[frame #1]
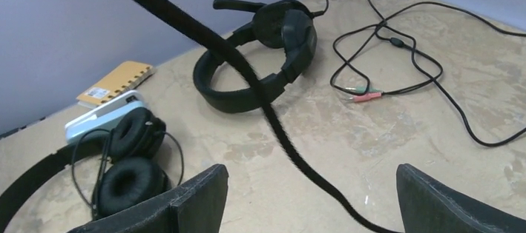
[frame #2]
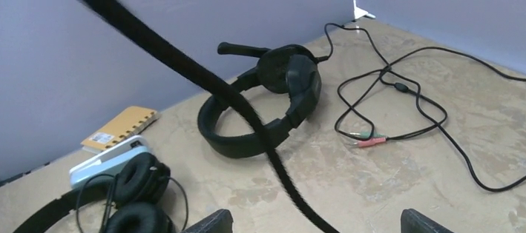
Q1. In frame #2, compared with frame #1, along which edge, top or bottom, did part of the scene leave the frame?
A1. Bottom

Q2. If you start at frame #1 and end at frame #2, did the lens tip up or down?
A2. Up

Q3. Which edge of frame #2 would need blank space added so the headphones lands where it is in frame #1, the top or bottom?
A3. Bottom

